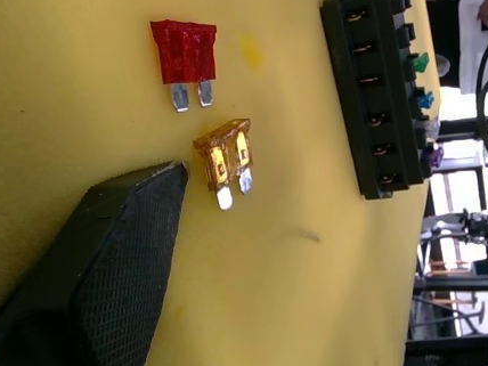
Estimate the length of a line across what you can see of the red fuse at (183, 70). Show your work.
Physical size ≈ 2.0 cm
Edges: (183, 22), (183, 111)
Size in pixels = 111 - 22 = 89 px
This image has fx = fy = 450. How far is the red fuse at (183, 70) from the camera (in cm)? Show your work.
Depth = focal length × physical size / size in pixels = 450 × 2.0 / 89 = 10.1 cm
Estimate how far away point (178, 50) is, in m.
0.099
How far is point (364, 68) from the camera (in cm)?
20.5
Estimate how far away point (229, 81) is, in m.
0.122
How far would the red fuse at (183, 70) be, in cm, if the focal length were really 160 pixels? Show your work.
Depth = focal length × physical size / size in pixels = 160 × 2.0 / 89 = 3.6 cm
